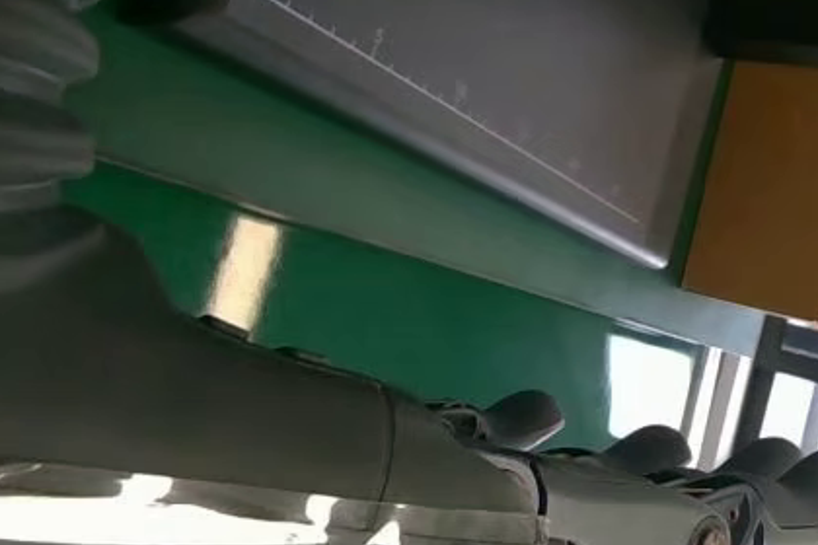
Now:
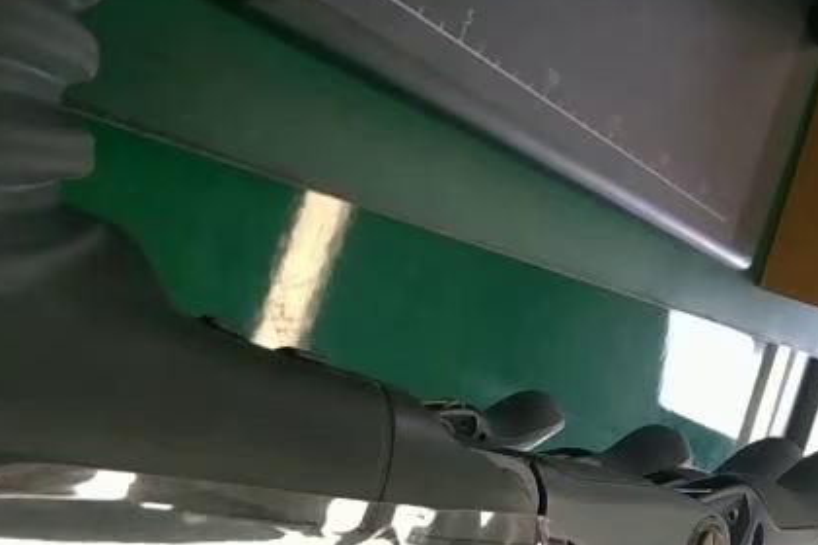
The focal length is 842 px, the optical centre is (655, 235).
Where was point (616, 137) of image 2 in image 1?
[526, 144]
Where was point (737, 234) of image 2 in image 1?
[650, 234]
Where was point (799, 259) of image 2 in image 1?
[715, 258]
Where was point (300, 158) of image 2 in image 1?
[230, 173]
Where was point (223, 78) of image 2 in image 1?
[153, 98]
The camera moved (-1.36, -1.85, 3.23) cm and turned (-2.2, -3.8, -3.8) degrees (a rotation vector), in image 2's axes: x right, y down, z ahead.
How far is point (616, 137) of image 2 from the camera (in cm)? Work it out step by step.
Same point in image 1: (526, 144)
Lens distortion: small
With the camera's turn undone = (526, 144) rotated by (2.2, 3.8, 3.8) degrees = (589, 105)
Parallax in y = 105 - 137 = -32 px
Pixels from centre = 105 - 235 = -130 px
Depth = (focal length · move down - pixels from centre · move ahead) / parallax = (842 · (-1.85) - (-130) · 3.23) / (-32) = (-1557.7 - (-419.9)) / (-32) = -1137.8 / (-32) = 35.6 cm
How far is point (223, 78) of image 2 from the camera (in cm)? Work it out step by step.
Same point in image 1: (153, 98)
Lens distortion: small
With the camera's turn undone = (153, 98) rotated by (2.2, 3.8, 3.8) degrees = (233, 40)
Parallax in y = 40 - 78 = -38 px
Pixels from centre = 40 - 235 = -195 px
Depth = (focal length · move down - pixels from centre · move ahead) / parallax = (842 · (-1.85) - (-195) · 3.23) / (-38) = (-1557.7 - (-629.85)) / (-38) = -927.85 / (-38) = 24.4 cm
